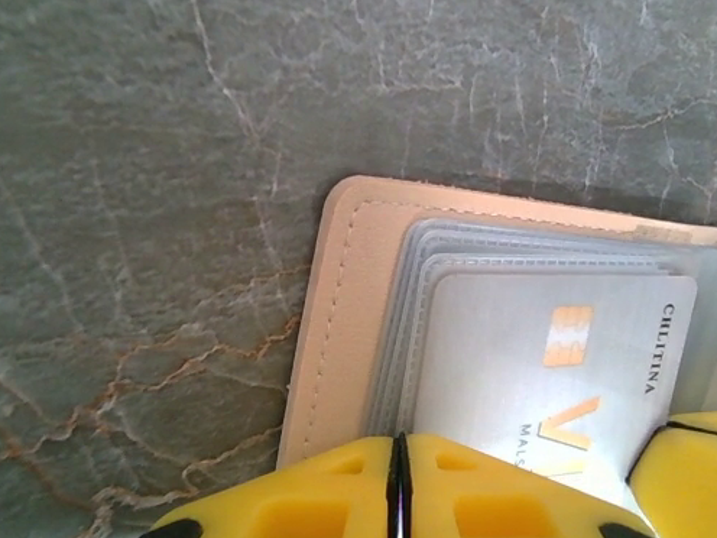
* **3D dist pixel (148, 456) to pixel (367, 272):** 42 millimetres
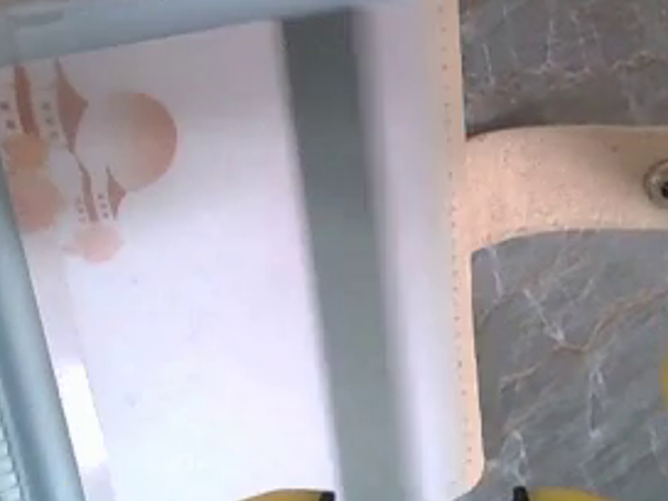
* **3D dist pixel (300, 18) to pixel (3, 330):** 57 millimetres
